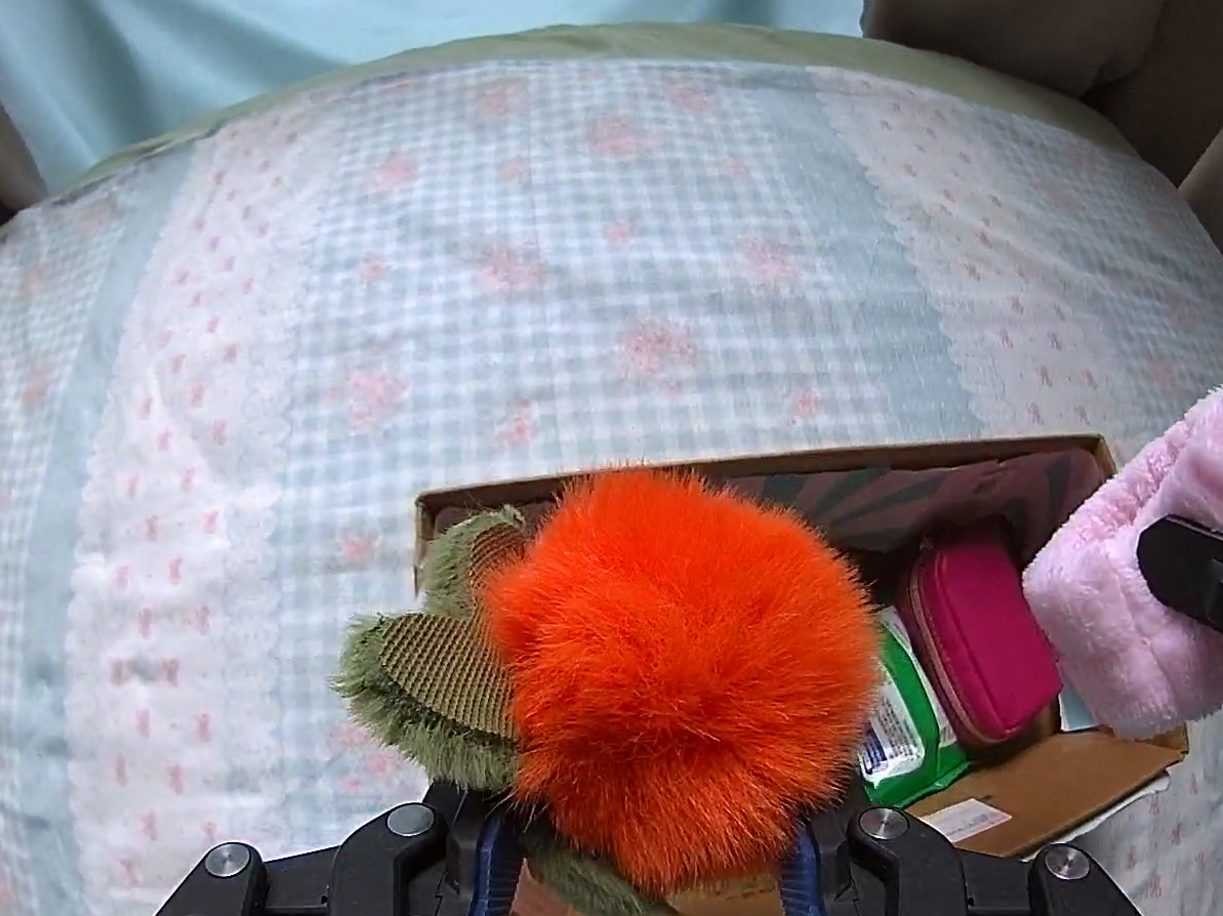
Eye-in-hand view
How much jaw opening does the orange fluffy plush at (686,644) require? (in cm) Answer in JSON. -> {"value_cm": 5.7}
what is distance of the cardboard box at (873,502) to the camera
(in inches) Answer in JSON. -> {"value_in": 10.5}
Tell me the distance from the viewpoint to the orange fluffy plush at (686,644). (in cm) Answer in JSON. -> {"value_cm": 8.1}
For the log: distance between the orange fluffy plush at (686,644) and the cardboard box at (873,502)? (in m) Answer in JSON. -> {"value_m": 0.211}
